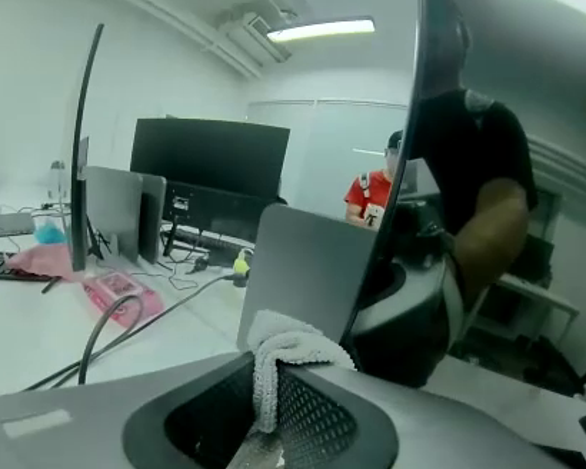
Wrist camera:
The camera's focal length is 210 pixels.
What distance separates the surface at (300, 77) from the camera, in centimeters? 272 cm
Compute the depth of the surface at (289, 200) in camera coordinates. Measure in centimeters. 291 cm
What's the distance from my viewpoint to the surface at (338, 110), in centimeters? 254 cm
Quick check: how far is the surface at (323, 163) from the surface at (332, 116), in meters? 0.62 m
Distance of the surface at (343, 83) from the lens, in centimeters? 247 cm
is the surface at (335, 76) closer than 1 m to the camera no
